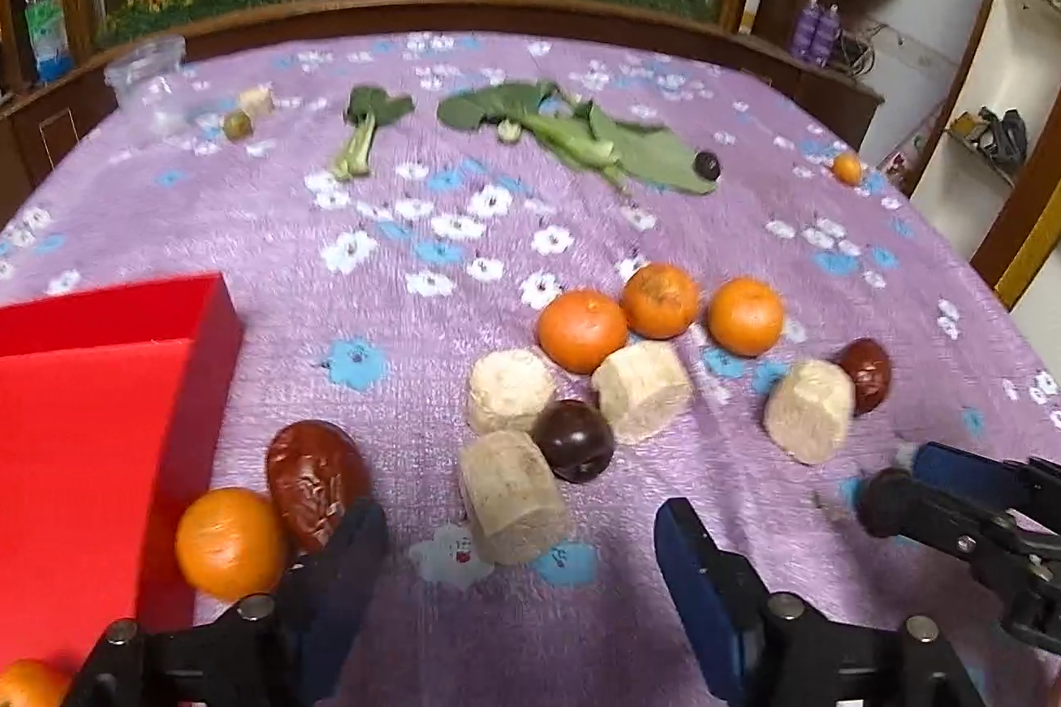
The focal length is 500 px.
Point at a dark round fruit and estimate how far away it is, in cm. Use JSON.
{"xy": [574, 437], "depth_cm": 15.2}
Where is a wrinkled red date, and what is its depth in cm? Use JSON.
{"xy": [317, 474], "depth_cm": 13.0}
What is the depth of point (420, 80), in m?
0.41
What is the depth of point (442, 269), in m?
0.23
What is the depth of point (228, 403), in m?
0.17
